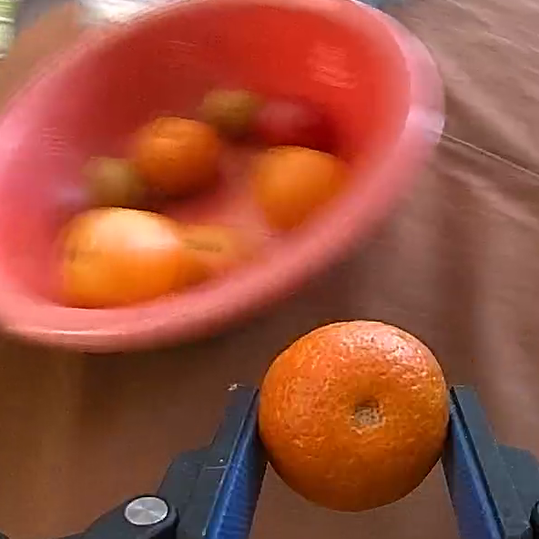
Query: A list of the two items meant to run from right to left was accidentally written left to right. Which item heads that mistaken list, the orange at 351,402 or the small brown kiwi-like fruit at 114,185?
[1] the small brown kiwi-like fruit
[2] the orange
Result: 1
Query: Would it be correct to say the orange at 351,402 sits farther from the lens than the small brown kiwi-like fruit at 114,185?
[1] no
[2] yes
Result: 1
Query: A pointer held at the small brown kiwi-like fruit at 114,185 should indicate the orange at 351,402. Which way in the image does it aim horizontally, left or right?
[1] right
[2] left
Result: 1
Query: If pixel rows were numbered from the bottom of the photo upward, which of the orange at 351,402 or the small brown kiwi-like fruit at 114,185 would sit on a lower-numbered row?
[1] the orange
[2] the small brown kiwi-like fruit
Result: 1
